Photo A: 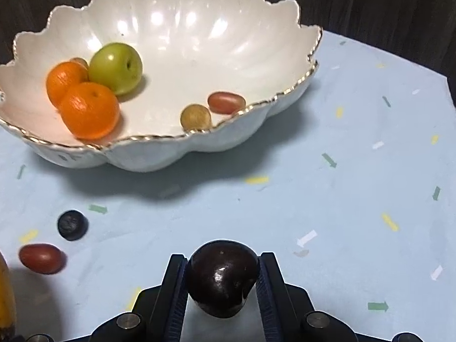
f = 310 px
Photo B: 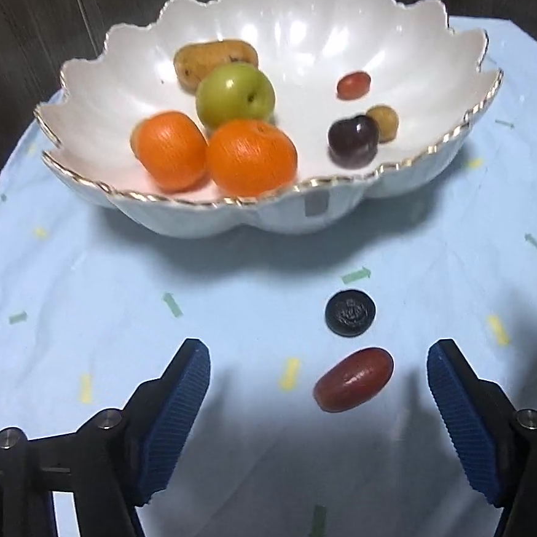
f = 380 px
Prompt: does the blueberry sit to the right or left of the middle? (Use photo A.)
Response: left

